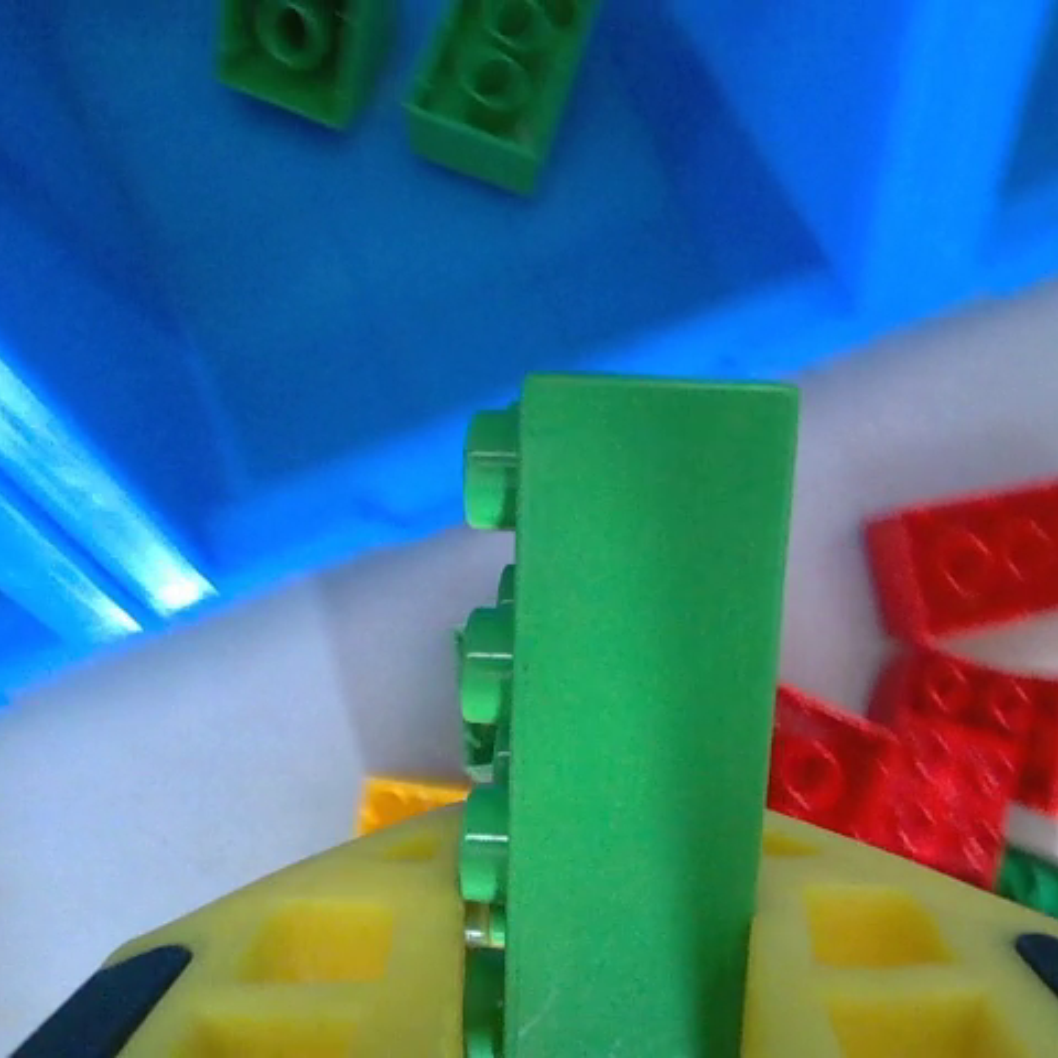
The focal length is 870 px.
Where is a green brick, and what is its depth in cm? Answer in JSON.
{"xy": [486, 104], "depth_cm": 19.9}
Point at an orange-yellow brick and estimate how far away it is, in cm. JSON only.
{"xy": [389, 799], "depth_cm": 18.0}
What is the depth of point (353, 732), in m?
0.20
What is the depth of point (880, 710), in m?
0.21
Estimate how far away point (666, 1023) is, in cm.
6.8
